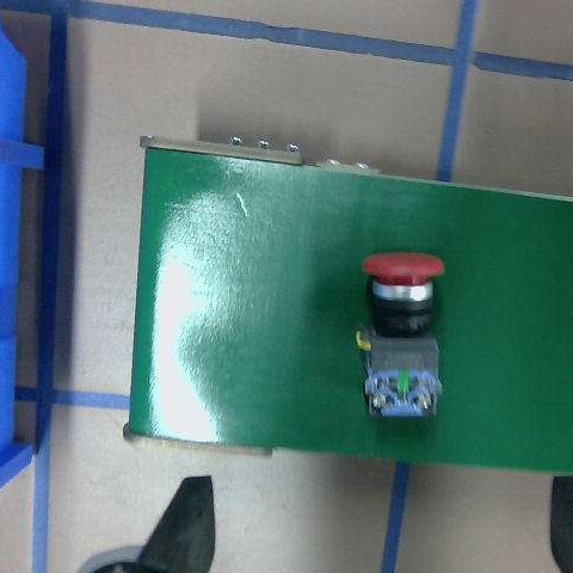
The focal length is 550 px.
1. By how much, and which way, is the red button at (406, 269) off to the side of the gripper?
0.7 inches to the right
2. Report the red button at (406, 269)'s offset above or below the gripper's aim line in the tool frame.
2.1 inches up
3. How far is it, along the gripper's heading, from the fingertips to the red button at (406, 269)?
4.9 inches
